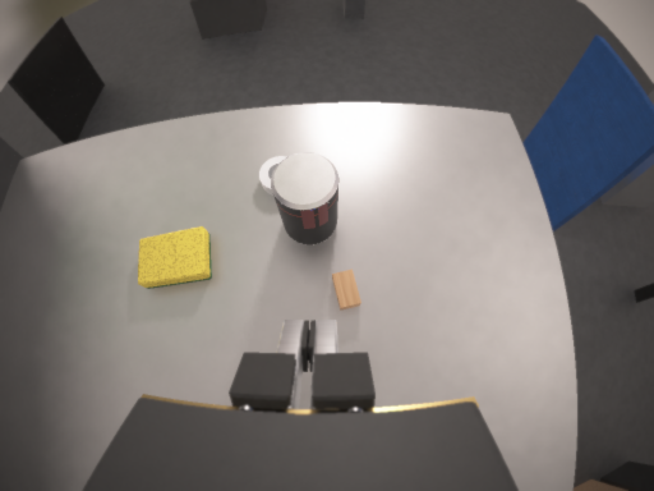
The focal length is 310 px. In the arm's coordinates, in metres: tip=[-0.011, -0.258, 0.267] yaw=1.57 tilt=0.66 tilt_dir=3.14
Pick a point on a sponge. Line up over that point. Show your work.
Sponge: at (175, 258)
Going straight down, the gripper lands at: (323, 347)
Offset right in the image: about -0.195 m
Offset up in the image: about 0.110 m
Image right, in the arm's axes = (cos(yaw), sin(yaw)) = (cos(1.57), sin(1.57)) = (0.001, 1.000)
Image up, in the arm's axes = (-sin(yaw), cos(yaw)) = (-1.000, 0.001)
Move = offset right * image right + offset up * image up = -0.195 * (0.001, 1.000) + 0.110 * (-1.000, 0.001) = (-0.110, -0.195) m
New position = tip + move = (-0.011, -0.258) + (-0.110, -0.195) = (-0.121, -0.453) m
Length of the move = sqrt((-0.110)^2 + (-0.195)^2) = 0.224 m
Lined up to begin with (within 0.02 m)? 0.224 >= 0.02, so no
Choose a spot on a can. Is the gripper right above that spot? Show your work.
Can: at (307, 196)
Going straight down, the gripper lands at: (323, 347)
Offset right in the image: about -0.012 m
Offset up in the image: about 0.147 m
Image right, in the arm's axes = (cos(yaw), sin(yaw)) = (cos(1.57), sin(1.57)) = (0.001, 1.000)
Image up, in the arm's axes = (-sin(yaw), cos(yaw)) = (-1.000, 0.001)
Move = offset right * image right + offset up * image up = -0.012 * (0.001, 1.000) + 0.147 * (-1.000, 0.001) = (-0.147, -0.012) m
New position = tip + move = (-0.011, -0.258) + (-0.147, -0.012) = (-0.158, -0.270) m
Length of the move = sqrt((-0.147)^2 + (-0.012)^2) = 0.147 m
Lined up (within 0.02 m)? 0.147 >= 0.02, so no
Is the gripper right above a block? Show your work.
Block: at (346, 289)
Going straight down, the gripper lands at: (323, 347)
Offset right in the image: about 0.030 m
Offset up in the image: about 0.069 m
Image right, in the arm's axes = (cos(yaw), sin(yaw)) = (cos(1.57), sin(1.57)) = (0.001, 1.000)
Image up, in the arm's axes = (-sin(yaw), cos(yaw)) = (-1.000, 0.001)
Move = offset right * image right + offset up * image up = 0.030 * (0.001, 1.000) + 0.069 * (-1.000, 0.001) = (-0.069, 0.030) m
New position = tip + move = (-0.011, -0.258) + (-0.069, 0.030) = (-0.080, -0.228) m
Length of the move = sqrt((-0.069)^2 + 0.030^2) = 0.075 m
Lined up (within 0.02 m)? 0.075 >= 0.02, so no
